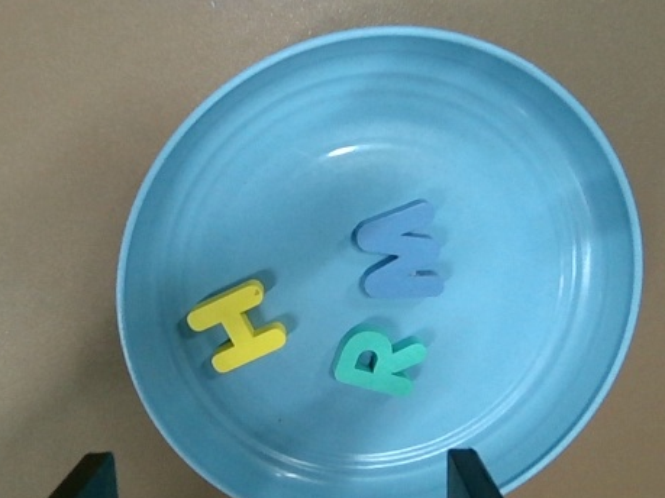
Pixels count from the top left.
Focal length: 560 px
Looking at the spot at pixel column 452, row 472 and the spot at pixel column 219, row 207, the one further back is the spot at pixel column 219, row 207.
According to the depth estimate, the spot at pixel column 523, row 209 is 0.223 m from the camera.
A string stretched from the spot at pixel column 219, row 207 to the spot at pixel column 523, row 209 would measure 0.119 m.
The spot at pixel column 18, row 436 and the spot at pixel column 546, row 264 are 0.232 m apart.
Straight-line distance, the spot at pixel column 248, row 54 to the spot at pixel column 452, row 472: 0.156 m.
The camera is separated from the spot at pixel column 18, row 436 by 0.232 m.
